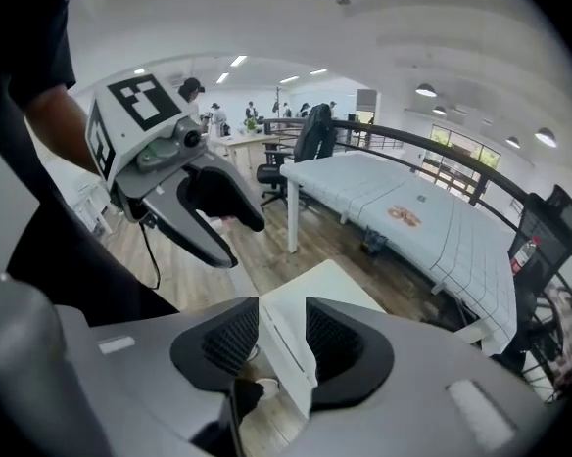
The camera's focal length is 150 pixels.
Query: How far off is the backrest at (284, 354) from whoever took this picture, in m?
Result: 0.415
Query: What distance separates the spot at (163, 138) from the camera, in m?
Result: 0.091
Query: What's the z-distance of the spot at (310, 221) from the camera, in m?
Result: 1.591
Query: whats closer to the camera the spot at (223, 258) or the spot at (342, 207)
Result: spot at (223, 258)
